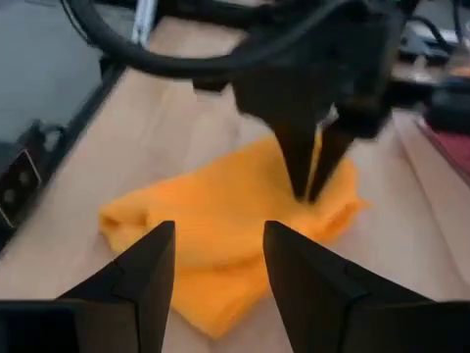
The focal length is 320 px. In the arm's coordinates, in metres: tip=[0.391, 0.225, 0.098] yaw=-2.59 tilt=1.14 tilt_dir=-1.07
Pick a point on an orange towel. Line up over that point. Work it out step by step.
Orange towel: at (219, 200)
Spot straight below the gripper: (193, 341)
Error right in the image ≈ 0.020 m
Error up in the image ≈ 0.103 m
Image right, in the arm's axes = (cos(yaw), sin(yaw)) = (cos(-2.59), sin(-2.59)) = (-0.852, -0.524)
Image up, in the arm's axes = (-sin(yaw), cos(yaw)) = (0.524, -0.852)
Move = error right * image right + error up * image up = 0.020 * (-0.852, -0.524) + 0.103 * (0.524, -0.852) = (0.037, -0.098) m
Goal = tip + move = (0.391, 0.225) + (0.037, -0.098) = (0.428, 0.127) m
Length of the move = sqrt(0.037^2 + (-0.098)^2) = 0.105 m
Lined up to begin with (within 0.02 m)? 0.105 >= 0.02, so no
